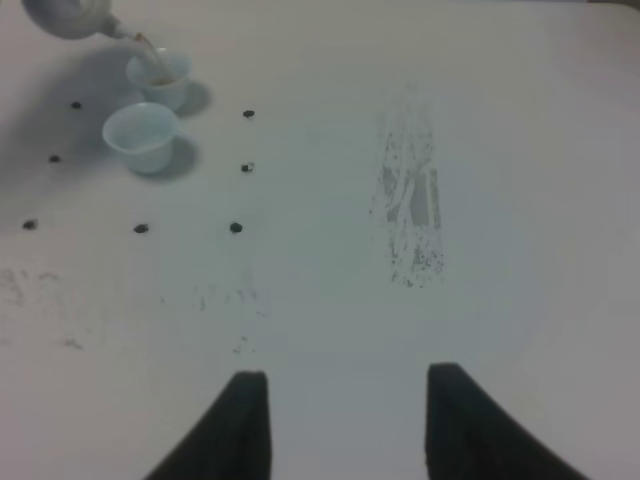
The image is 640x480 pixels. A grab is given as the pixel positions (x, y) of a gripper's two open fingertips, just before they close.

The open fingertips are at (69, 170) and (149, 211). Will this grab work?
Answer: No

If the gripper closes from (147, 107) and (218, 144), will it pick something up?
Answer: No

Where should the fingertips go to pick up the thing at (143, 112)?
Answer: [[98, 164], [196, 140]]

